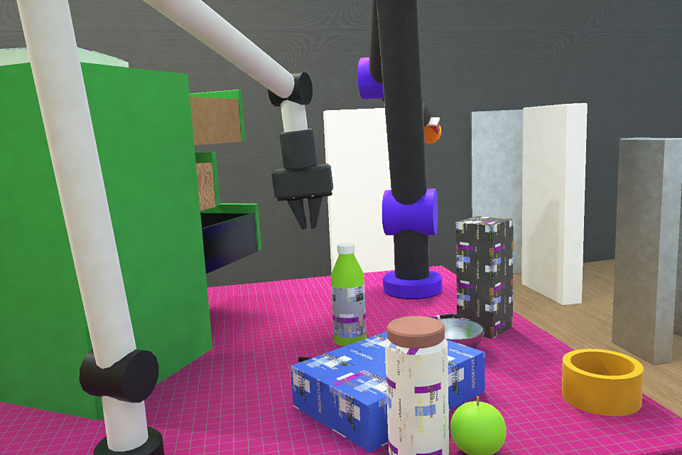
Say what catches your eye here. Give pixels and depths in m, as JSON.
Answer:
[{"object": "box", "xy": [485, 272], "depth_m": 0.941}, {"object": "bottle", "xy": [348, 297], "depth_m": 0.937}]

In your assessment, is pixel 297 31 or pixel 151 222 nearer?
pixel 151 222

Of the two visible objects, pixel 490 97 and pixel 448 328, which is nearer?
pixel 448 328

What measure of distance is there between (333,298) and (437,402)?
0.387 m

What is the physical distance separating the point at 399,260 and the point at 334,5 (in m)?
2.342

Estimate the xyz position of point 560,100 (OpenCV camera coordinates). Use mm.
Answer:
(1413, -818, 3641)

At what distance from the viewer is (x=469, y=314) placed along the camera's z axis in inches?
38.41

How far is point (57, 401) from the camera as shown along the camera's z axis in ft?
2.501

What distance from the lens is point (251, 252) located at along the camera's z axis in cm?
112.5

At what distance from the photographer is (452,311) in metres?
1.100

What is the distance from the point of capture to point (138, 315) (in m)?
0.800

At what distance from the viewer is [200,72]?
3008mm

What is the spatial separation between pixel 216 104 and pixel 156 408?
1.705 feet

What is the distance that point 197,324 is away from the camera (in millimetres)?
928

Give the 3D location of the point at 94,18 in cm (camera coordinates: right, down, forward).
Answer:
(-123.4, -104.9, 283.0)

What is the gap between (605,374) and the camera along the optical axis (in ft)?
2.510

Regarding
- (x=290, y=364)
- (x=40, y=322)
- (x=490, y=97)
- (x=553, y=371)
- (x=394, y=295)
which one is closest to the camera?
(x=40, y=322)

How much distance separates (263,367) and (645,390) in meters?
1.740
